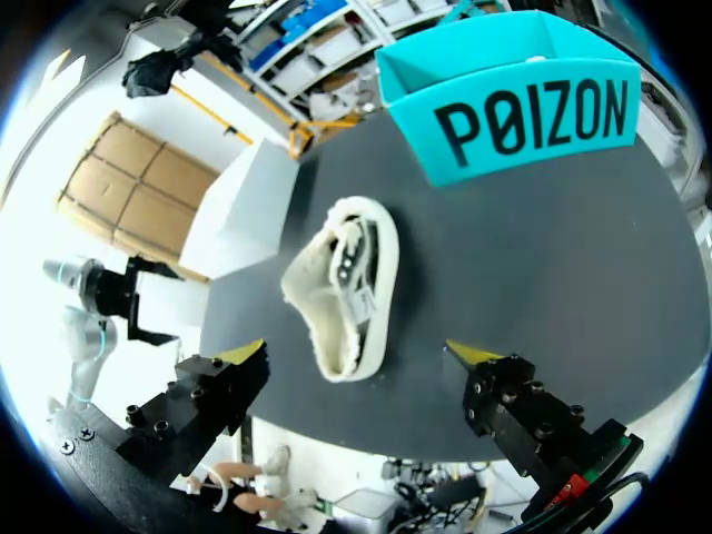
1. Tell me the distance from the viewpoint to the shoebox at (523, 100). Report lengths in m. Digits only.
0.165
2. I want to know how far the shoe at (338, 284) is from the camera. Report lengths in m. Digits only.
0.246
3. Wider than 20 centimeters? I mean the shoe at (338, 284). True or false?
false
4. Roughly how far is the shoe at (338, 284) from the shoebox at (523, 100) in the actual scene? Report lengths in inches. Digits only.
11.8
